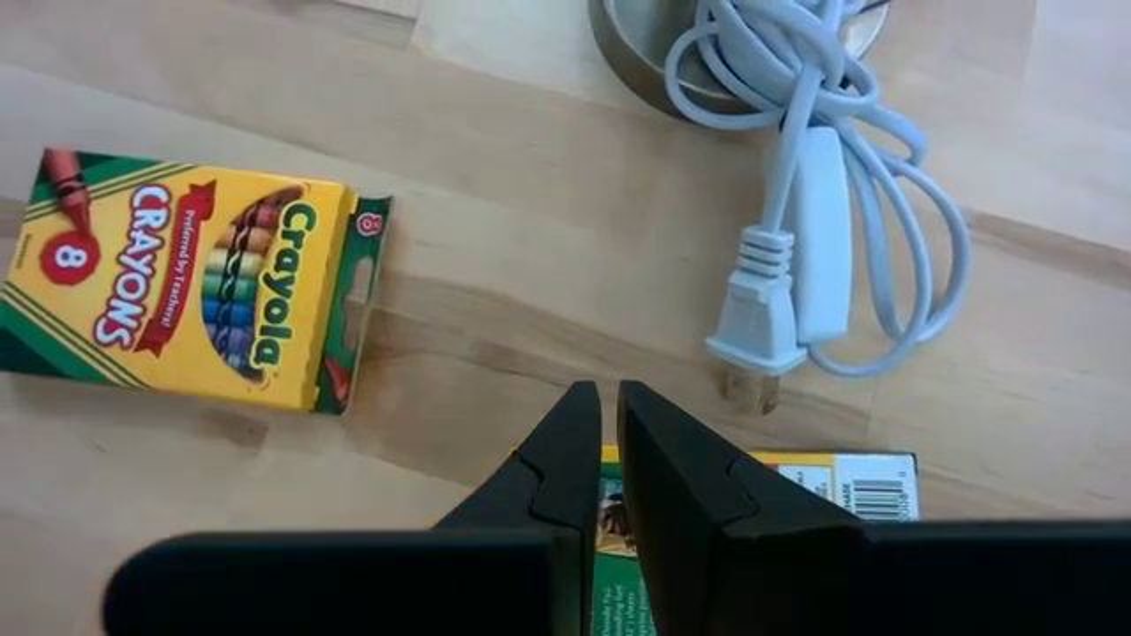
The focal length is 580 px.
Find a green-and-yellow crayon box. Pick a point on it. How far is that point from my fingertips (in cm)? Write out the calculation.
Where the fingertips would meet: pixel (620, 415), depth ≈ 10.9 cm
Green-and-yellow crayon box: pixel (186, 262), depth ≈ 17.4 cm
Ahead = object depth − fingertip depth = 17.4 − 10.9 = 6.5 cm
Right of the fingertips ≈ -12.5 cm
Down from the fingertips ≈ -3.5 cm
Total distance = √(ahead² + right² + down²) = √(6.5² + (-12.5)² + (-3.5)²) = 14.5 cm
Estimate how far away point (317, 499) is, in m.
0.173
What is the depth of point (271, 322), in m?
0.171
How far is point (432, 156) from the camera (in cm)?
19.2
